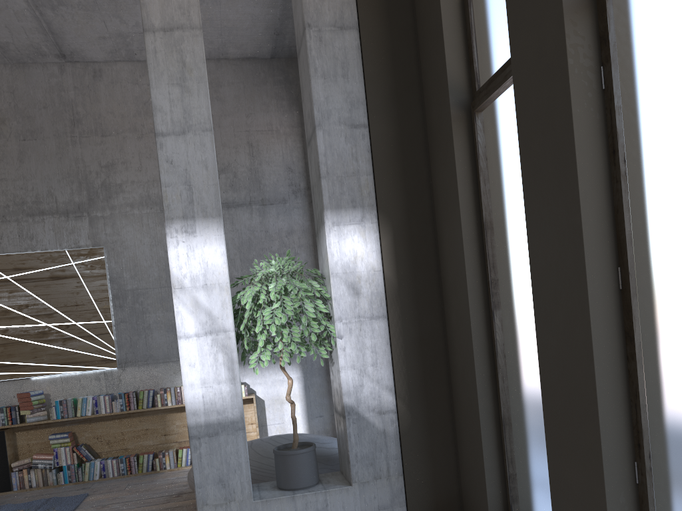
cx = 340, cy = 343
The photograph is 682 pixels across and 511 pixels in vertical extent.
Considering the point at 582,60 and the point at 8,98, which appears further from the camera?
the point at 8,98

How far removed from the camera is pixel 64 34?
21.5 ft

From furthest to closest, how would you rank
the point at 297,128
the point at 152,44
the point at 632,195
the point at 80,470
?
the point at 297,128 > the point at 80,470 > the point at 152,44 > the point at 632,195

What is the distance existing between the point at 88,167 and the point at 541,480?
641cm

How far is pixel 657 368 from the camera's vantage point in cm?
257

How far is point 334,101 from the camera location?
4.34 m

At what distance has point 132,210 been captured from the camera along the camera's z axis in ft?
24.1

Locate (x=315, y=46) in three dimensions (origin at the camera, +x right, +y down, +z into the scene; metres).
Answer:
(-0.19, -2.19, 4.30)

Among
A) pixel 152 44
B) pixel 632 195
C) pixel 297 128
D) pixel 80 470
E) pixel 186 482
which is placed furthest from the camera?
pixel 297 128

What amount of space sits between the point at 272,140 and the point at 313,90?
137 inches

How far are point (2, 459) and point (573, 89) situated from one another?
276 inches

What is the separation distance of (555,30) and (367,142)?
1.87 meters

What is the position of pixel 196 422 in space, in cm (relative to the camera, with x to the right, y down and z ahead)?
(-104, 57, 420)

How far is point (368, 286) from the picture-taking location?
4.40 m

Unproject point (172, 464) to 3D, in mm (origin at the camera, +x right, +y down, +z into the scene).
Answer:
(-2072, 1497, 7197)

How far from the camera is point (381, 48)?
4391mm

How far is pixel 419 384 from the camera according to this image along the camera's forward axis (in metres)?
4.48

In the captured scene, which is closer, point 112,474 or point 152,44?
point 152,44

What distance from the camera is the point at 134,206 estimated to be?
734 centimetres

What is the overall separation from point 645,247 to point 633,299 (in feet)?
0.78

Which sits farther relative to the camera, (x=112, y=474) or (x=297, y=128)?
(x=297, y=128)

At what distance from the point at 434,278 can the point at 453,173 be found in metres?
0.81

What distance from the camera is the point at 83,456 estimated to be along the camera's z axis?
7.01 metres
